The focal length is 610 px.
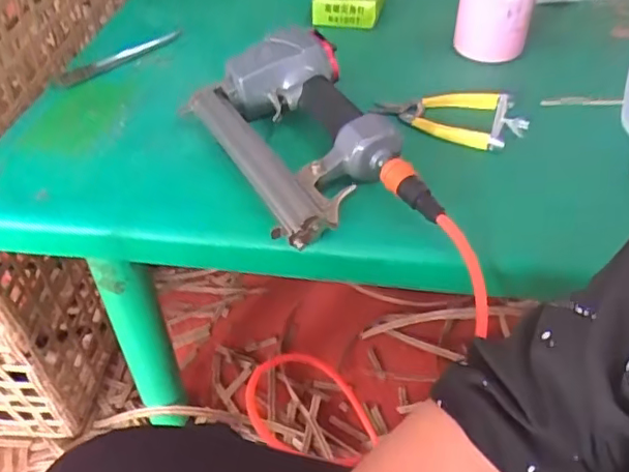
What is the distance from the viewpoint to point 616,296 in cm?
21.3

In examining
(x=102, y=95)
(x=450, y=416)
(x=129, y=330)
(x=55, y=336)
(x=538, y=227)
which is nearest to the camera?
(x=450, y=416)

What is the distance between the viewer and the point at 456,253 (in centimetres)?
46.2

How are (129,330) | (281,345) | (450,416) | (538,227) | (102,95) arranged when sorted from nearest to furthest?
(450,416), (538,227), (102,95), (129,330), (281,345)

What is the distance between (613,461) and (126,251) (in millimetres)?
407

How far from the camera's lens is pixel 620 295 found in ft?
0.698

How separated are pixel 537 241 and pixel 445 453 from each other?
34.9 centimetres

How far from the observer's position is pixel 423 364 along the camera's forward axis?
2.908ft

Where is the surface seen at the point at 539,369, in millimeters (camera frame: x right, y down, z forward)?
(90, 53, 242)

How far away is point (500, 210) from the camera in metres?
0.546

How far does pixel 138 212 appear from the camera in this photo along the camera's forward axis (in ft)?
1.672

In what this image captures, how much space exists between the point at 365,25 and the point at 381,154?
28.8 centimetres

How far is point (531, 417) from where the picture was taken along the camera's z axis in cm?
24.8

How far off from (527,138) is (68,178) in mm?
413

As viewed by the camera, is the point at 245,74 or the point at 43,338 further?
the point at 43,338

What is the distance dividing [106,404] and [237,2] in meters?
0.612

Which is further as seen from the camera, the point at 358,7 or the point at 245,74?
the point at 358,7

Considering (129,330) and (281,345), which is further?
(281,345)

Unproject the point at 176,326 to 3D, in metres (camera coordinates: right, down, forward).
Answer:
(-0.228, 0.149, 1.001)

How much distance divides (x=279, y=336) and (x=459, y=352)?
287mm

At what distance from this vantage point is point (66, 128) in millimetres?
594

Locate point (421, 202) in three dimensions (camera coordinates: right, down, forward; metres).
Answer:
(0.084, -0.026, 0.476)

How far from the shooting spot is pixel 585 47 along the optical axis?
682 millimetres
